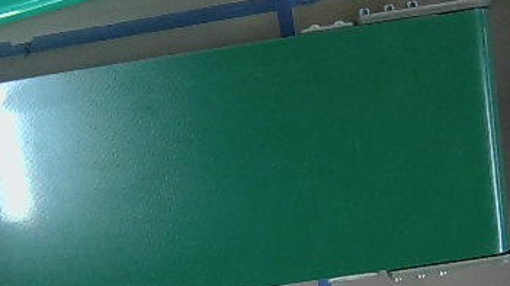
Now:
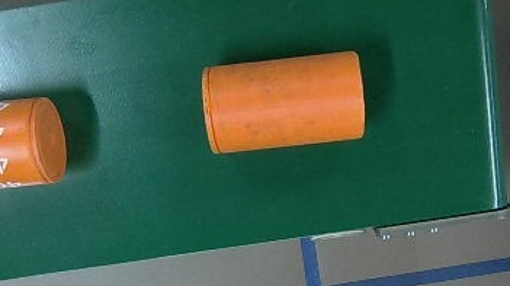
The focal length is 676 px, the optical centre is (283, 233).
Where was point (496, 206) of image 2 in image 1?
[501, 251]
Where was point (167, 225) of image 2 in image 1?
[195, 268]
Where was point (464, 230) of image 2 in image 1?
[472, 271]
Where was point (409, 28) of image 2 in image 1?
[418, 89]
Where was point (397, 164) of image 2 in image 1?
[408, 212]
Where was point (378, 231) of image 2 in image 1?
[391, 274]
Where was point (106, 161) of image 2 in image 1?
[140, 210]
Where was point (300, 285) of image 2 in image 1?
out of view
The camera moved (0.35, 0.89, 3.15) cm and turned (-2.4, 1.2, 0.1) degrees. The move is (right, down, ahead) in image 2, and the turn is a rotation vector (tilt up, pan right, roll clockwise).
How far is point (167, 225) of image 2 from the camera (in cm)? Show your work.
Same point in image 1: (195, 268)
Lens distortion: small
With the camera's turn undone = (195, 268) rotated by (2.4, -1.2, -0.1) degrees = (181, 240)
Shift in y = 240 - 225 = 15 px
Pixels from centre = 240 - 233 = 7 px
Depth = (focal length · move down - pixels from centre · move ahead) / shift = (676 · 0.89 - 7 · 3.15) / 15 = (601.64 - 22.05) / 15 = 579.59 / 15 = 38.6 cm
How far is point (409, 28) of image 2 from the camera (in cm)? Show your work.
Same point in image 1: (418, 89)
Lens distortion: small
With the camera's turn undone = (418, 89) rotated by (2.4, -1.2, -0.1) degrees = (404, 60)
Shift in y = 60 - 28 = 32 px
Pixels from centre = 60 - 233 = -173 px
Depth = (focal length · move down - pixels from centre · move ahead) / shift = (676 · 0.89 - (-173) · 3.15) / 32 = (601.64 - (-544.95)) / 32 = 1146.59 / 32 = 35.8 cm
